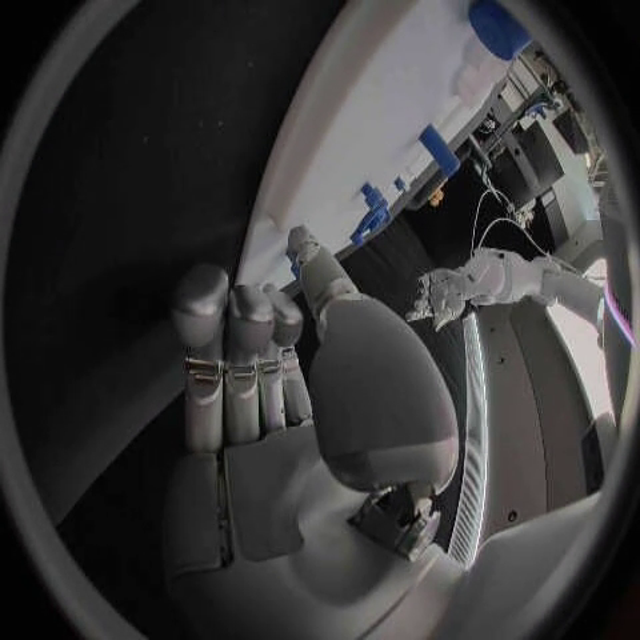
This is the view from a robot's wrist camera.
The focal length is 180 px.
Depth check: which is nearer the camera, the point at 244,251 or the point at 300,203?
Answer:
The point at 300,203.
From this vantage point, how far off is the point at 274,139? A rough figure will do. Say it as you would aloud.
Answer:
Sixty millimetres.
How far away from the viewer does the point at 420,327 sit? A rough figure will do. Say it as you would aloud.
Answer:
One thousand five hundred fifty-two millimetres.
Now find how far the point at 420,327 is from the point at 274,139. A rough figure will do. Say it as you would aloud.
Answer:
One thousand eight hundred sixteen millimetres.
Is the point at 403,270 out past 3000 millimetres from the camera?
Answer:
No.
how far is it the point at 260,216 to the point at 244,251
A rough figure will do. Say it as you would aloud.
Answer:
Twenty-four millimetres.
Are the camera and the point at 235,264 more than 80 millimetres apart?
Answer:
Yes.
